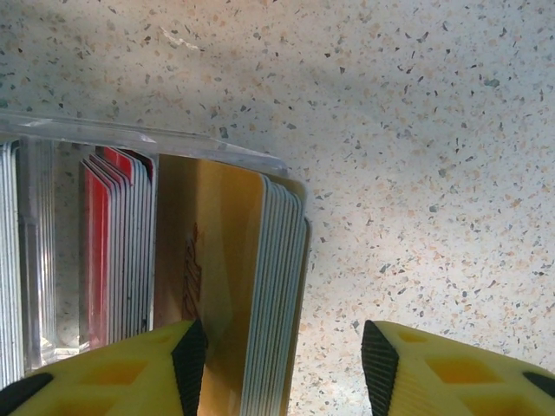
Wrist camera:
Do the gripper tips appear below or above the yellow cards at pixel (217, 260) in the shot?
Below.
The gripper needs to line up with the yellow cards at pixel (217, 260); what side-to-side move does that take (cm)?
1.8 cm left.
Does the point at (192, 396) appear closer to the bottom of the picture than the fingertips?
Yes.
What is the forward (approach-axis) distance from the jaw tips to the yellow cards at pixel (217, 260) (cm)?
0.6 cm.
